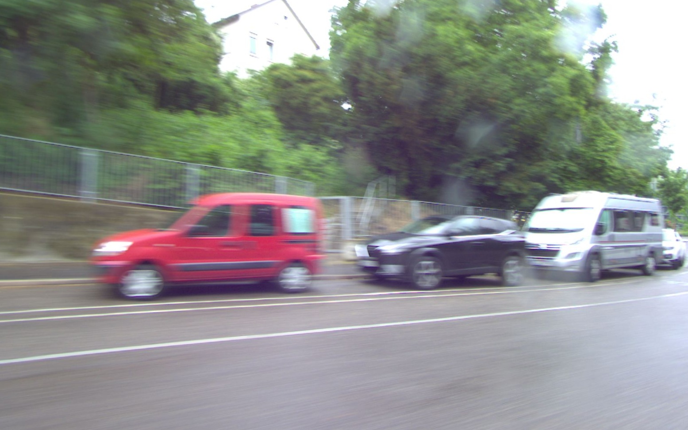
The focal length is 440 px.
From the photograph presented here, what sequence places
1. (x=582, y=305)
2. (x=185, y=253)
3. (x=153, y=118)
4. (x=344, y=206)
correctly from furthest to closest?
(x=153, y=118) → (x=344, y=206) → (x=582, y=305) → (x=185, y=253)

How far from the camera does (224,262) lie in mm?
7286

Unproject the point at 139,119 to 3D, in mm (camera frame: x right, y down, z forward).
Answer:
(-6594, -2945, 13687)

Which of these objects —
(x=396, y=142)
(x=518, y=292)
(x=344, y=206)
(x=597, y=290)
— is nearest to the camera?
(x=518, y=292)

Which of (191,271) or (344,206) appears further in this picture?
(344,206)

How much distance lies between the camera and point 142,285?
6.68m

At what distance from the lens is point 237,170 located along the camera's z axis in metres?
11.7

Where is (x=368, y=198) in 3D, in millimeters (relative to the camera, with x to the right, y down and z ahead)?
(817, -522, 14784)

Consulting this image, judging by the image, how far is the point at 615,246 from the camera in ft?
43.5

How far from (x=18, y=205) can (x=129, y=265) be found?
441cm

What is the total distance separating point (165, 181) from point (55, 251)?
115 inches

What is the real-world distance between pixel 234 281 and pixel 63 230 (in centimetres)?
440

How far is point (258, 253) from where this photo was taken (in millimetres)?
7634

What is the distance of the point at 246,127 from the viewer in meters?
13.4

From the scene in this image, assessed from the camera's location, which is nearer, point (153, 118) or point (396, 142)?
point (153, 118)

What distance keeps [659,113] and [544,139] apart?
10408 mm

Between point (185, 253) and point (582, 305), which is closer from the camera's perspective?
point (185, 253)

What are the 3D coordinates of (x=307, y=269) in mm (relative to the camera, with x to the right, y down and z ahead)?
(-695, 975, 8152)

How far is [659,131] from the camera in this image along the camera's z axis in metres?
22.4

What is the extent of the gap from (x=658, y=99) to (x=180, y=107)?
930 inches

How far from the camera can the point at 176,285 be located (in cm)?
738

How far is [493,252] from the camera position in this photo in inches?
404

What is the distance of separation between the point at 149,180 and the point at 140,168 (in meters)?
0.63
